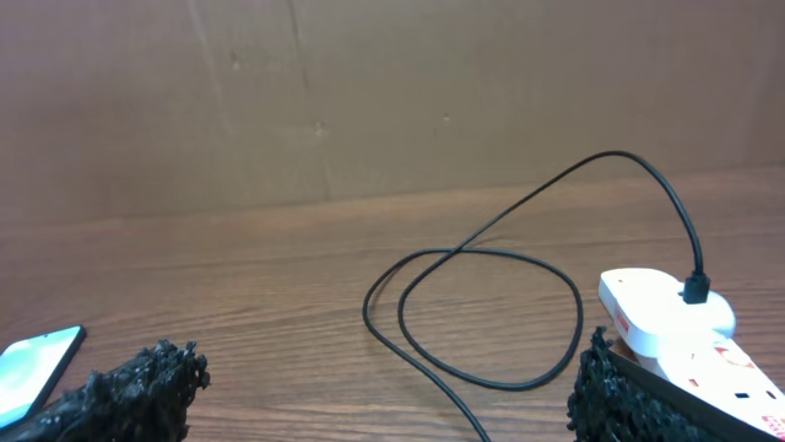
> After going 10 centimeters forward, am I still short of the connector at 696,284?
Yes.
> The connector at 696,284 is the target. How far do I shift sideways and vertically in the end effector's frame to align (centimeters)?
21.0 right; 8.2 down
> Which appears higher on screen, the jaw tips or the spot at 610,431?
The jaw tips.
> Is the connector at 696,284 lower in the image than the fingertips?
No.
